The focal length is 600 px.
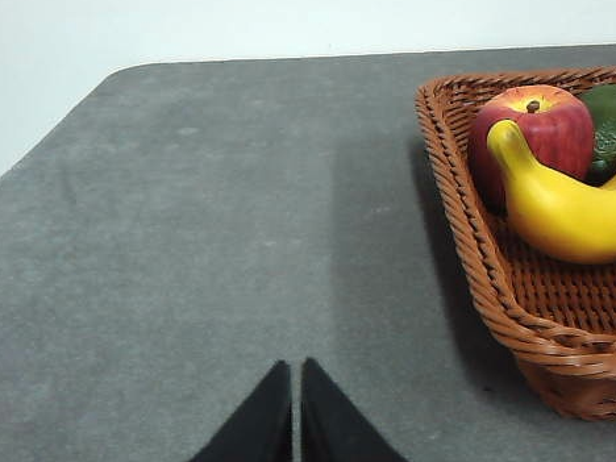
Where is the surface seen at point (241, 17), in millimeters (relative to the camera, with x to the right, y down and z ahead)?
(-77, -248, 696)

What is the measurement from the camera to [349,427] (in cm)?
9.2

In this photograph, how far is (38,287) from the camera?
0.343 m

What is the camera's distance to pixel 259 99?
60.4cm

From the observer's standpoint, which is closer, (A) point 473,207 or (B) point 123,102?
(A) point 473,207

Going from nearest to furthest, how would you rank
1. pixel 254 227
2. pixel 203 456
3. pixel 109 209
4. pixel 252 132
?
pixel 203 456 < pixel 254 227 < pixel 109 209 < pixel 252 132

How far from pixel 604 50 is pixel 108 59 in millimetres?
569

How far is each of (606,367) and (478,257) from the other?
66 millimetres

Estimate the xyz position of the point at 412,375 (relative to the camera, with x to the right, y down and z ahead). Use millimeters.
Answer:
(48, 66, 275)

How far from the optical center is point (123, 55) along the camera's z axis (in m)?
0.720

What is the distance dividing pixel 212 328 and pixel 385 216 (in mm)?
146

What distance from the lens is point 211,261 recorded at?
35.9cm

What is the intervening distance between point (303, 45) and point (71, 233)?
41.6 cm

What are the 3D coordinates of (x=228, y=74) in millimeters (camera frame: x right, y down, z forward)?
(-91, -179, 682)

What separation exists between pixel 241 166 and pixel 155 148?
88 millimetres

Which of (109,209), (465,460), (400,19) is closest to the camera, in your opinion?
(465,460)

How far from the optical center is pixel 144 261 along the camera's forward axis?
36.1 cm

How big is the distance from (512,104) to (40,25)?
0.584 meters

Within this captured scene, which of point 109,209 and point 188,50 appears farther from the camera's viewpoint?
point 188,50

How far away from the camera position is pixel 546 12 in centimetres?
68.4

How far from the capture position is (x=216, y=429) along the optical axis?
253 mm

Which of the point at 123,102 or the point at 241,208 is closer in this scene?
the point at 241,208

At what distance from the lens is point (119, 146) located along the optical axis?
0.513 meters
